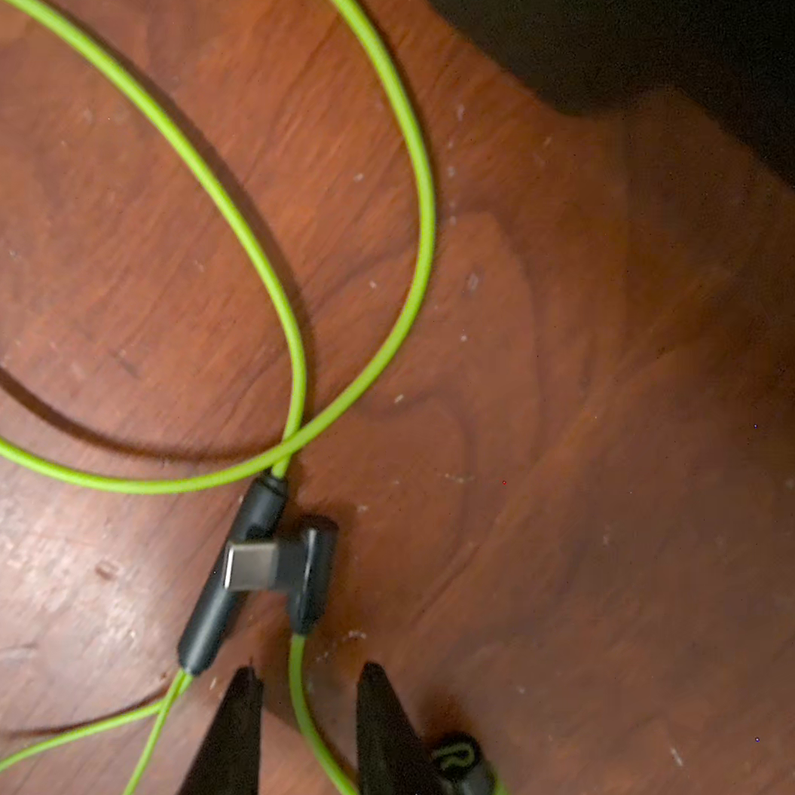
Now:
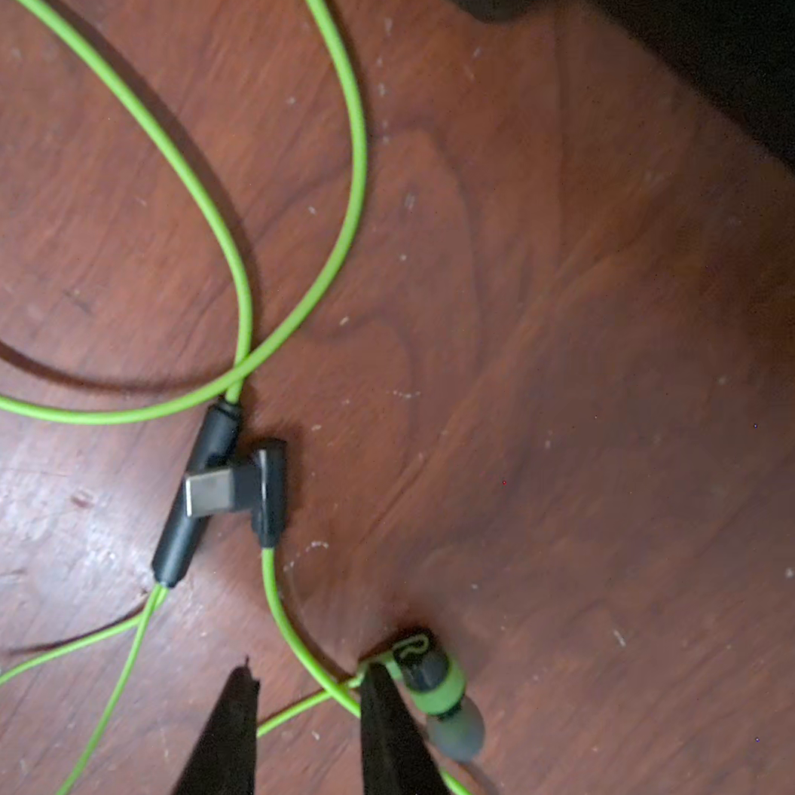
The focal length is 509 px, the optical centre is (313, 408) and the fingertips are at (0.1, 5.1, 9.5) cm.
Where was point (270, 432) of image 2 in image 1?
[315, 510]
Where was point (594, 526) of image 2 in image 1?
[651, 632]
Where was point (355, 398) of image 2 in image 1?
[405, 479]
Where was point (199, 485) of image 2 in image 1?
[241, 557]
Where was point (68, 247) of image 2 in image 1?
[119, 307]
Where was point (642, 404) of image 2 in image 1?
[705, 503]
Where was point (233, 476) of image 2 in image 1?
[277, 552]
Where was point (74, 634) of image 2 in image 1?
[82, 719]
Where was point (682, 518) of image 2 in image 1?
[745, 628]
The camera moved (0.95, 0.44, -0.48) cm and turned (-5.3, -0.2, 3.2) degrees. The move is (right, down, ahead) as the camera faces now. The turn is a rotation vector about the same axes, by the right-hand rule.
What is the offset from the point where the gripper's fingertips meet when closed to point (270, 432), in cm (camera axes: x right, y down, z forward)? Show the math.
Same point in image 1: (315, 510)
Lens distortion: small
Corrected for the turn = (315, 510) rotated by (5.3, 0.2, -3.2) degrees = (321, 461)
Disparity in x = 321 - 270 = 51 px
Pixels from centre = 321 - 313 = 8 px
Depth = (focal length × move right - pixels from centre × move ahead) / disparity = (509 × 0.95 - 8 × (-0.48)) / 51 = (483.55 - (-3.84)) / 51 = 487.39 / 51 = 9.6 cm
Right of the camera = (x - centre x) × depth / focal length = (270 - 313) × 9.6 / 509 = -0.8 cm
Down from the camera = (y - centre y) × depth / focal length = (432 - 408) × 9.6 / 509 = 0.5 cm
From the fingertips = (right, down, depth) - fingertips = (-0.8, 0.5, 9.6) - (0.1, 5.1, 9.5) = (-0.9, -4.6, 0.1) cm
Between the fingers? no
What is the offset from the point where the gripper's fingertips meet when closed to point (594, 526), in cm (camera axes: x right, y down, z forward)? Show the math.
Same point in image 1: (651, 632)
Lens distortion: small
Corrected for the turn = (651, 632) rotated by (5.3, 0.2, -3.2) degrees = (652, 560)
Disparity in x = 652 - 594 = 58 px
Pixels from centre = 652 - 313 = 339 px
Depth = (focal length × move right - pixels from centre × move ahead) / disparity = (509 × 0.95 - 339 × (-0.48)) / 58 = (483.55 - (-162.72)) / 58 = 646.27 / 58 = 11.1 cm
Right of the camera ≈ 6.1 cm
Down from the camera ≈ 2.4 cm
From the fingertips = (right, down, depth) - fingertips = (6.1, 2.4, 11.1) - (0.1, 5.1, 9.5) = (6.0, -2.7, 1.6) cm
Between the fingers? no
